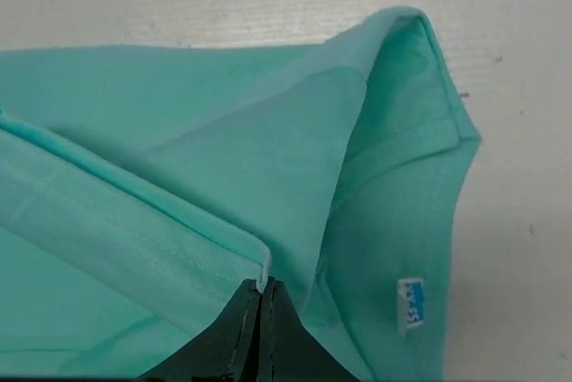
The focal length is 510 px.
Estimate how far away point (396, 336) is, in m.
0.266
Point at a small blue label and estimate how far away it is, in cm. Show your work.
Position in the image: (414, 302)
Edges: (410, 278), (410, 328)
Size in the image = 328 - 278 = 50 px
Actual size ≈ 2.7 cm
Depth = focal length · actual size / size in the image = 510 · 2.7 / 50 = 27.5 cm
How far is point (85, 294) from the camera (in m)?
0.285
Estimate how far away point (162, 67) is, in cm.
26.1
